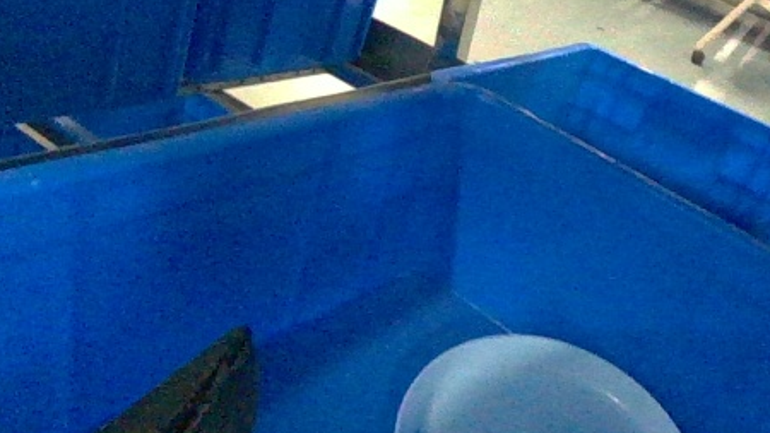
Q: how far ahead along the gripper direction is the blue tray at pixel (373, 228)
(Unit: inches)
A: 12.4
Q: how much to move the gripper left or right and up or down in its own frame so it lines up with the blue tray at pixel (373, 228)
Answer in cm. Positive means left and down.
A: 8.6, 18.0
